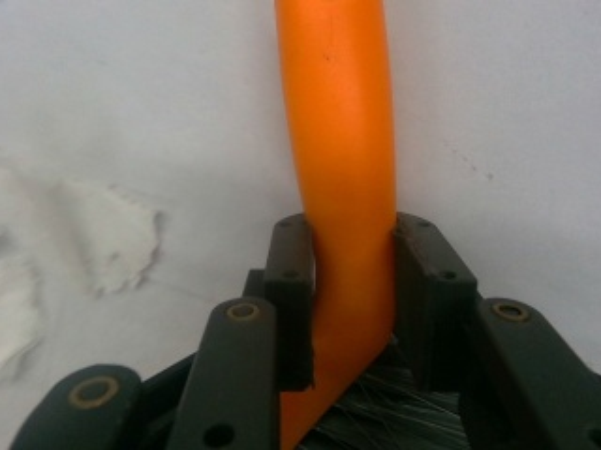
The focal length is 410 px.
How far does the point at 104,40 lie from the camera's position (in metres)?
0.12

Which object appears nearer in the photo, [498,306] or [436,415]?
[498,306]

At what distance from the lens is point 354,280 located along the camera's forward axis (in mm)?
87

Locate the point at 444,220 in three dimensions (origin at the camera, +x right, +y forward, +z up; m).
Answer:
(0.040, 0.111, 0.001)

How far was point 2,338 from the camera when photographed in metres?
0.13

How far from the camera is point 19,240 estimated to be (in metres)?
0.13

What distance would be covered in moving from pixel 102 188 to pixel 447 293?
104 millimetres

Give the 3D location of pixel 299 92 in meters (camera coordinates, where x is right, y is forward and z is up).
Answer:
(0.000, 0.080, 0.026)

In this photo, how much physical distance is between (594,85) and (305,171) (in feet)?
0.27

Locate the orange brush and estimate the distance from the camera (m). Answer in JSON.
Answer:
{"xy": [340, 141], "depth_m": 0.079}

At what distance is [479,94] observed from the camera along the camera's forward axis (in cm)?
10.7

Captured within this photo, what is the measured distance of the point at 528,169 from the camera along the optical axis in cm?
10.6

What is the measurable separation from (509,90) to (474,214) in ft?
0.11

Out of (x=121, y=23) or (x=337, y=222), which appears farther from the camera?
(x=121, y=23)

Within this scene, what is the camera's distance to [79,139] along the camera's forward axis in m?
0.13

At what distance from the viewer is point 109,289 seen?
127 millimetres

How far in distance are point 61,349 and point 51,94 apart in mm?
80

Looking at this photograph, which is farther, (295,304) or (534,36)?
(534,36)
